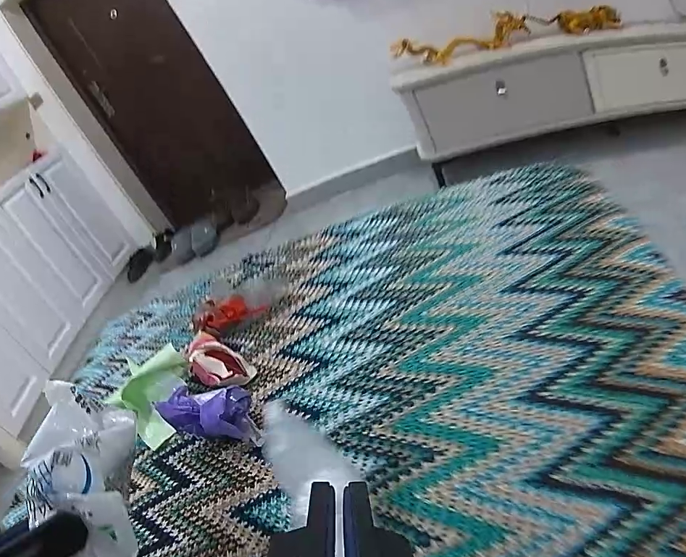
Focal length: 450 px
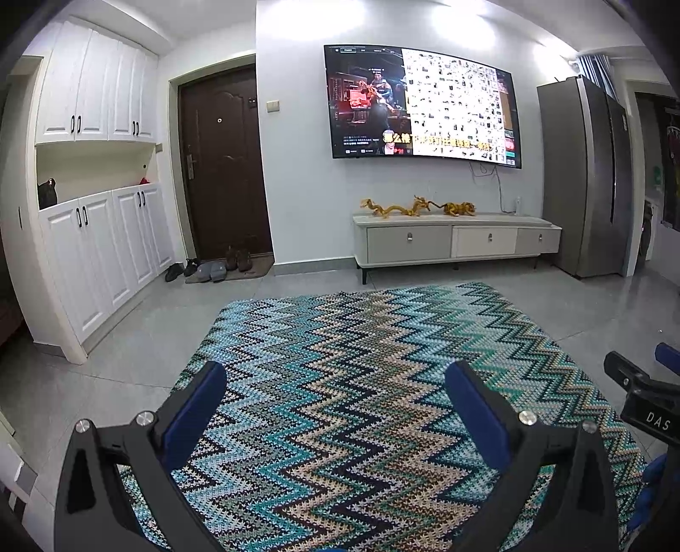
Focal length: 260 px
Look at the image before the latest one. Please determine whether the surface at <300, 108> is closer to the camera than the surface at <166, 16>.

Yes.

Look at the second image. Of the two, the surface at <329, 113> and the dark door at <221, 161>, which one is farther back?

dark door at <221, 161>

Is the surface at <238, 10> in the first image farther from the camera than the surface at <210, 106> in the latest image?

No.

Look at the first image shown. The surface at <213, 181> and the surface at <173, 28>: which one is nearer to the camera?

surface at <173, 28>

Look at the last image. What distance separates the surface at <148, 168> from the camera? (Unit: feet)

5.8

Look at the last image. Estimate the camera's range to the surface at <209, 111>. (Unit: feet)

6.0

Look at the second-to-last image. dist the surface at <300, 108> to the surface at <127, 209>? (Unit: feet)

4.2

